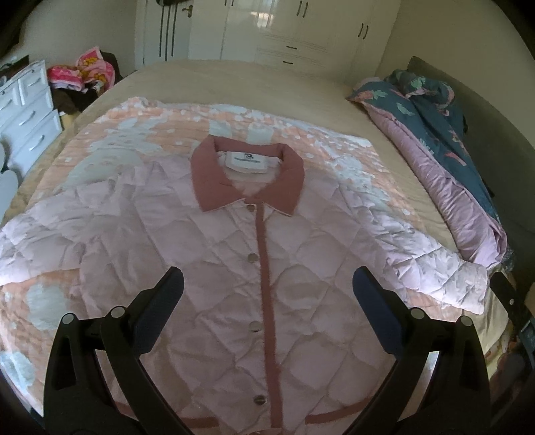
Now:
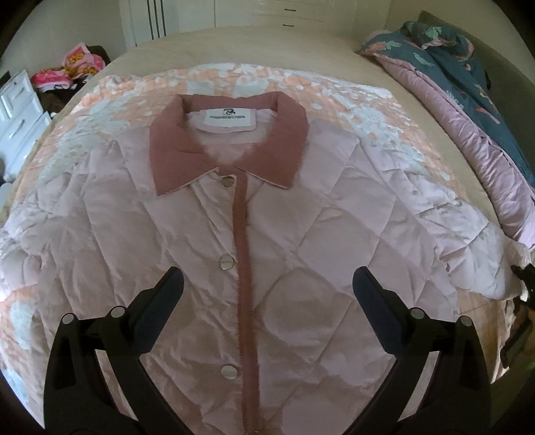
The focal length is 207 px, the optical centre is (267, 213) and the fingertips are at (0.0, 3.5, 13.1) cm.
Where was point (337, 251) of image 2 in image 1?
[321, 255]
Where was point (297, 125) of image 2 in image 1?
[297, 173]
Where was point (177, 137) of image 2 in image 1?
[213, 172]
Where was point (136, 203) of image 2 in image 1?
[184, 215]
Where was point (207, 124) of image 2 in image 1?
[233, 164]
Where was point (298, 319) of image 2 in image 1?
[297, 293]
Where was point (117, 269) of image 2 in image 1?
[172, 259]
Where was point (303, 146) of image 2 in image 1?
[301, 189]
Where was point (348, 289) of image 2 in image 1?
[327, 279]
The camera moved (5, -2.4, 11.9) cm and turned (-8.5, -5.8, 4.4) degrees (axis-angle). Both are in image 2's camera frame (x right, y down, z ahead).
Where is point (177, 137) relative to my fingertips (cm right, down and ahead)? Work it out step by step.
Same point in image 1: (213, 172)
Lens distortion: too large to triangulate
Depth ≈ 24.1 cm
Right of the camera ≈ -11.9 cm
Down from the camera ≈ -10.0 cm
Offset = (right, down, depth) - fingertips = (-11.9, -10.0, 24.1) - (0.0, 3.5, 13.1) = (-11.9, -13.5, 11.0) cm
Is that point where the fingertips would close? no
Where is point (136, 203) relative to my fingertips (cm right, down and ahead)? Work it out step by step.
Same point in image 1: (184, 215)
Lens distortion: too large to triangulate
Depth ≈ 20.3 cm
Right of the camera ≈ -15.0 cm
Down from the camera ≈ -1.1 cm
Offset = (right, down, depth) - fingertips = (-15.0, -1.1, 20.3) - (0.0, 3.5, 13.1) = (-15.0, -4.6, 7.2) cm
Is that point where the fingertips would close? no
